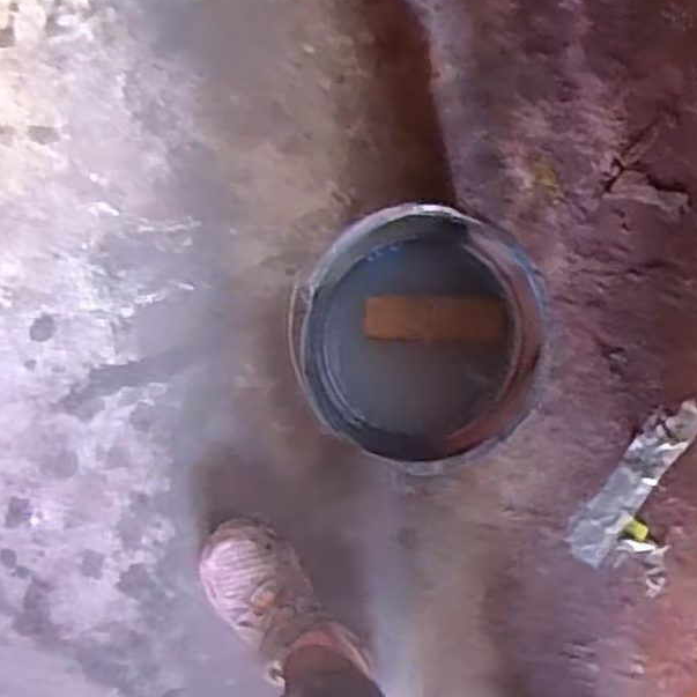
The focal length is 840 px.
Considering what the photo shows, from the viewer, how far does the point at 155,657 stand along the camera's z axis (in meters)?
1.08

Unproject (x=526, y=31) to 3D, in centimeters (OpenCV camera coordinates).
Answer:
(22.5, -40.0, 102.8)

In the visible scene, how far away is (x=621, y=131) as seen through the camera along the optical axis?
3.415 feet

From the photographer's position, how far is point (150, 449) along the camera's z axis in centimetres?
104.4

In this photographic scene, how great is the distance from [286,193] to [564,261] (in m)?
0.36

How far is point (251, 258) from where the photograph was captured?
1028 mm

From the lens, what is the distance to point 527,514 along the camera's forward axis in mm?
1068

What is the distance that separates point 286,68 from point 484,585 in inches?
27.61

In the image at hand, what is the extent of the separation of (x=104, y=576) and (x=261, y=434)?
0.804 feet

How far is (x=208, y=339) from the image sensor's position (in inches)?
40.82

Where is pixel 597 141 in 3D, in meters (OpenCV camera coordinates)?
(0.319, -0.266, 1.043)

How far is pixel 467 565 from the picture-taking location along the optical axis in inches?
43.30

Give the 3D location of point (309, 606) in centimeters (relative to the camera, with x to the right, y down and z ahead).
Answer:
(-4.3, 29.7, 98.8)

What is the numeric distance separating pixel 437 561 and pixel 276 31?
689 mm

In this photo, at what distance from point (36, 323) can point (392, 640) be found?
1.894ft

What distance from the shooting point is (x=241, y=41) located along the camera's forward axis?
0.99 m

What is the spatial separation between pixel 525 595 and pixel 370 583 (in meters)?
0.21

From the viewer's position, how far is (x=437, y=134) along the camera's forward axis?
103.4 centimetres
